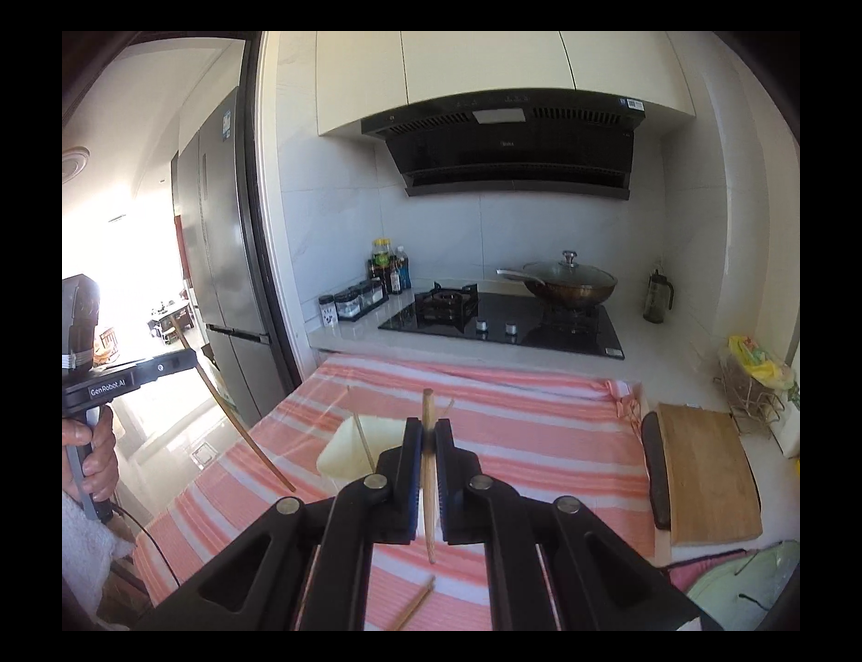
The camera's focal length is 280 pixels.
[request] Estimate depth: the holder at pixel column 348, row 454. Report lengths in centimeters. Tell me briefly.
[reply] Close to 40.7 centimeters.
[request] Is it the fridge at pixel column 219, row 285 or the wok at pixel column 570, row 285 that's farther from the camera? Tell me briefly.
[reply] Farther: the fridge
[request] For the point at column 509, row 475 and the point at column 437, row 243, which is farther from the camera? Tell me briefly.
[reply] That's the point at column 437, row 243.
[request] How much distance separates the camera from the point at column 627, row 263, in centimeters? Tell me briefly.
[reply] Maybe 87.3 centimeters.
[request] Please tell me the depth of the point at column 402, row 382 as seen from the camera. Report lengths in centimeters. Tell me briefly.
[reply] About 71.8 centimeters from the camera.
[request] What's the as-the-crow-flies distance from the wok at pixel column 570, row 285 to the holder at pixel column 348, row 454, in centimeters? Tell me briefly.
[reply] Looks like 65.8 centimeters.
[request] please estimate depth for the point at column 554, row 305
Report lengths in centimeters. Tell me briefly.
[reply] Looks like 76.8 centimeters.
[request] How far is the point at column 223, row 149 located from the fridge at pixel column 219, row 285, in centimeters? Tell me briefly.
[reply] That's roughly 61.3 centimeters.
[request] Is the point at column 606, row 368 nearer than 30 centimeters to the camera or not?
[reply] no
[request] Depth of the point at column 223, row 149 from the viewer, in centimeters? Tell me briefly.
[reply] About 65.8 centimeters.
